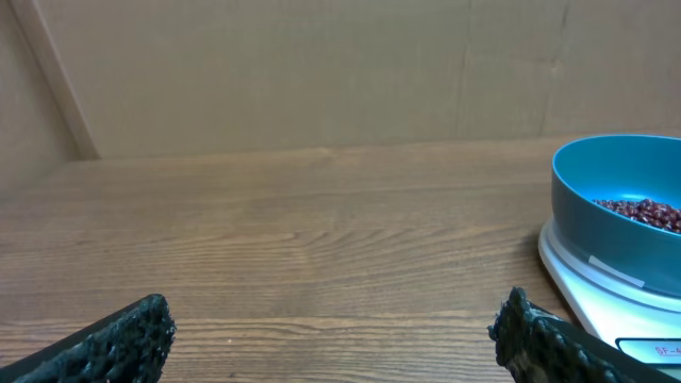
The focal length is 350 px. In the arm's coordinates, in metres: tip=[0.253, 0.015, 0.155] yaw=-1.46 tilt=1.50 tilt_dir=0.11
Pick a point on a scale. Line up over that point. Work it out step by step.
Scale: pixel (630, 315)
Spot straight below the gripper: below the picture
Offset right in the picture: about 0.203 m
Offset up in the picture: about 0.106 m
Picture right, in the arm's axes = (cos(yaw), sin(yaw)) = (cos(-1.46), sin(-1.46)) = (0.111, -0.994)
Picture up, in the arm's axes = (-sin(yaw), cos(yaw)) = (0.994, 0.111)
Move = offset right * picture right + offset up * picture up = 0.203 * (0.111, -0.994) + 0.106 * (0.994, 0.111) = (0.128, -0.190) m
New position = tip + move = (0.253, 0.015) + (0.128, -0.190) = (0.381, -0.175) m
Length of the move = sqrt(0.128^2 + (-0.190)^2) = 0.229 m
Already lined up (within 0.02 m)? 0.229 >= 0.02, so no
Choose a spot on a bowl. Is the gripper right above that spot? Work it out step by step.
Bowl: pixel (623, 166)
Spot straight below the gripper: below the picture
Offset right in the picture: about 0.270 m
Offset up in the picture: about 0.236 m
Picture right, in the arm's axes = (cos(yaw), sin(yaw)) = (cos(-1.46), sin(-1.46)) = (0.111, -0.994)
Picture up, in the arm's axes = (-sin(yaw), cos(yaw)) = (0.994, 0.111)
Move = offset right * picture right + offset up * picture up = 0.270 * (0.111, -0.994) + 0.236 * (0.994, 0.111) = (0.265, -0.242) m
New position = tip + move = (0.253, 0.015) + (0.265, -0.242) = (0.518, -0.227) m
Length of the move = sqrt(0.265^2 + (-0.242)^2) = 0.359 m
Lined up (within 0.02 m)? 0.359 >= 0.02, so no
